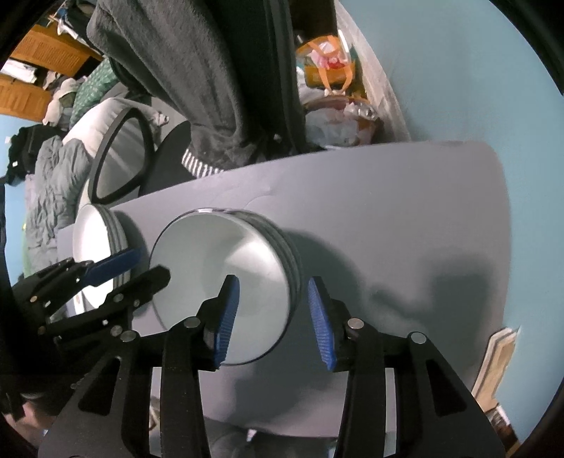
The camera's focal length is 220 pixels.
Along the camera's viewing axis, the spot at (367, 233) is 19.5 centimetres out.
Measured in 3D, the distance from the spot at (407, 253) to the spot at (414, 322) is 7.7 centimetres.
As far as I can tell, the spot at (156, 193) is 26.2 centimetres from the camera.
In the real scene, the spot at (367, 233) and the spot at (385, 128) are separated by 51.1 centimetres, point to point.
